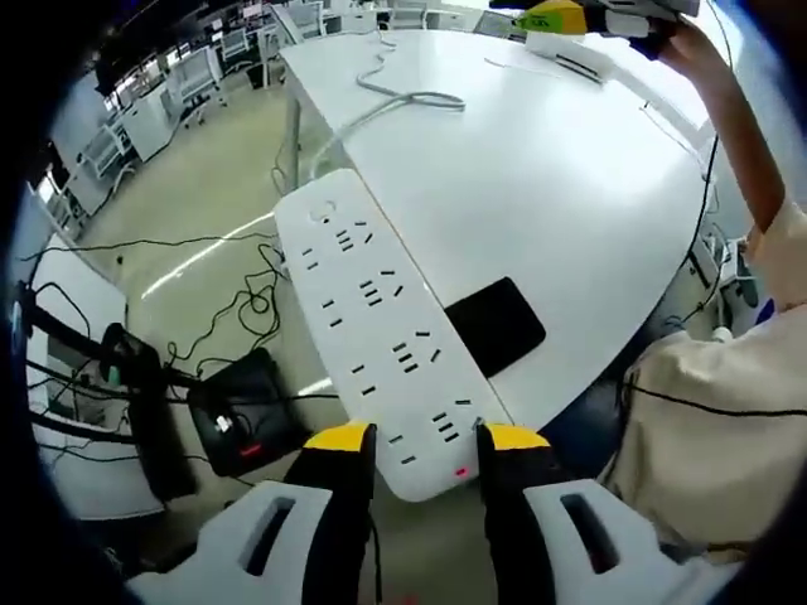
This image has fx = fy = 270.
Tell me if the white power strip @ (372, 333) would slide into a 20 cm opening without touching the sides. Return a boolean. true
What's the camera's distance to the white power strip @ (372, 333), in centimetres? about 14.0 cm
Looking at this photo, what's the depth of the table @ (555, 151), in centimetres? about 25.8 cm
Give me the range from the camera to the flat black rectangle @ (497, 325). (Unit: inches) about 6.3 in
